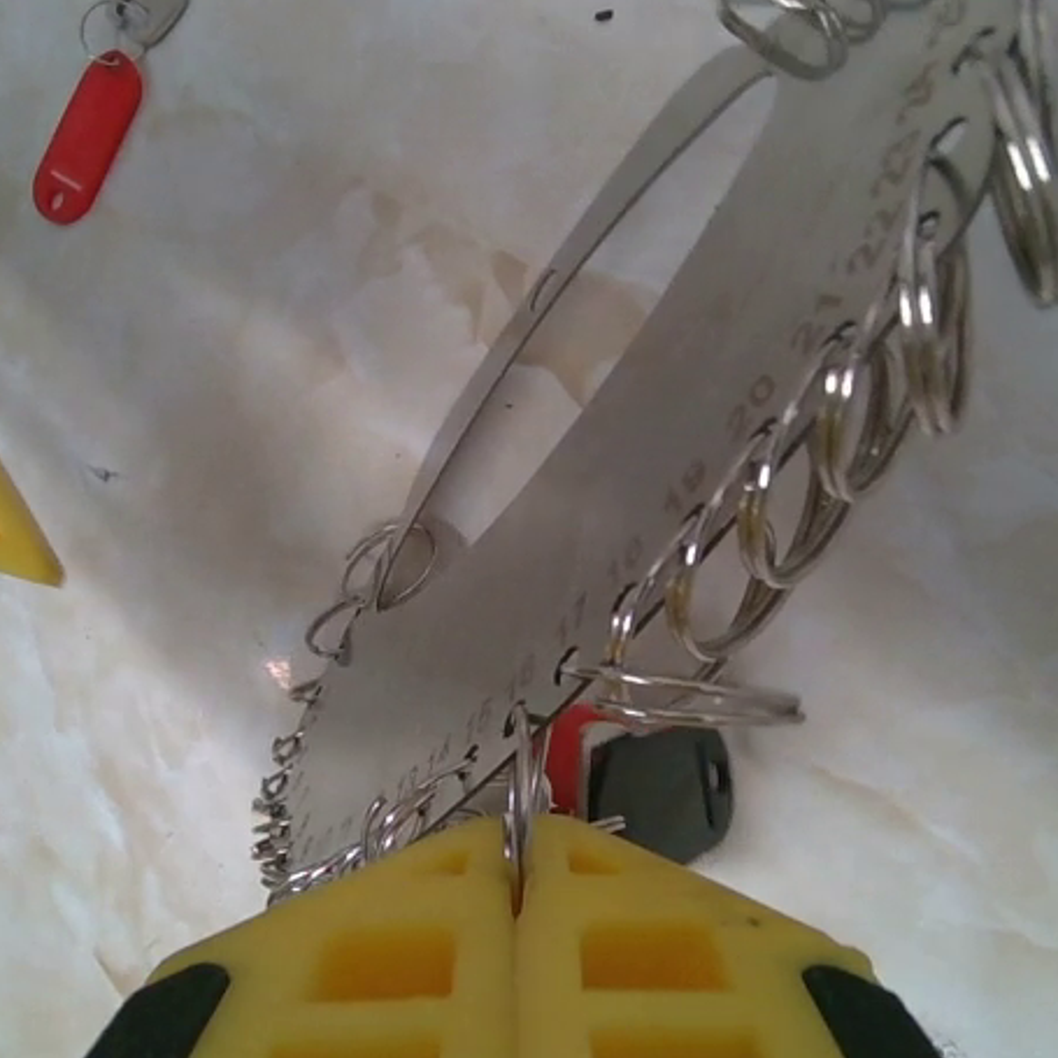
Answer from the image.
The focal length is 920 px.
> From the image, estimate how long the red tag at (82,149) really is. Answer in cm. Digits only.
4.9
